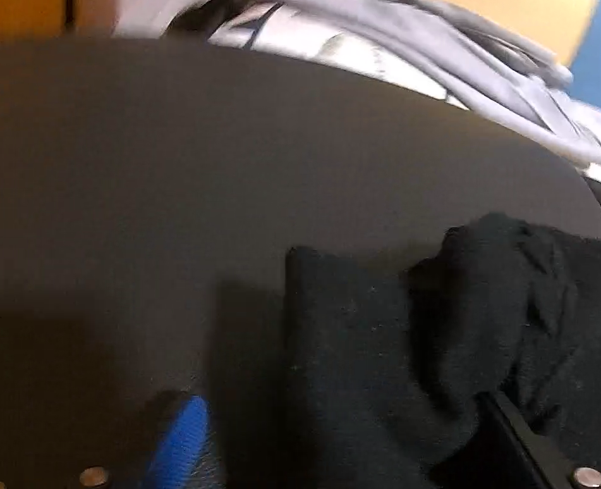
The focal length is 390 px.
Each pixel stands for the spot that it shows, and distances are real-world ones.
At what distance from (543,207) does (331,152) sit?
0.536 feet

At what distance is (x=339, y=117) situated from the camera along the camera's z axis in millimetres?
272

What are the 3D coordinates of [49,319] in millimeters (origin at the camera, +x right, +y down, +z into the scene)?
(-105, 27, 135)

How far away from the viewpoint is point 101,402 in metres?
0.118

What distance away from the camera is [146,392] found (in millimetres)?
124

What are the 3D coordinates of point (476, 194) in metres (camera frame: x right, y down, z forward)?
(0.116, -0.035, 0.239)

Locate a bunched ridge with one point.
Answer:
(496,287)

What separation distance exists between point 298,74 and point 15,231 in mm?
249

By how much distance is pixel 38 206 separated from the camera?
17.4 centimetres

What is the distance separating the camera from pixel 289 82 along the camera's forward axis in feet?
0.987

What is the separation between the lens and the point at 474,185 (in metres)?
0.245

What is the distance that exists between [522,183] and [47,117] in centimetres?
35.9

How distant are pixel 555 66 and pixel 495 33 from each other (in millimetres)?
178

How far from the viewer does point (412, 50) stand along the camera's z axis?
0.586m

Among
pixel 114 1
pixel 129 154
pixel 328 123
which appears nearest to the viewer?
pixel 129 154

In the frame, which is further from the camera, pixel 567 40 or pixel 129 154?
pixel 567 40

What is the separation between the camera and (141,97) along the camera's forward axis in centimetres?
25.8

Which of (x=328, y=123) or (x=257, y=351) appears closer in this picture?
(x=257, y=351)
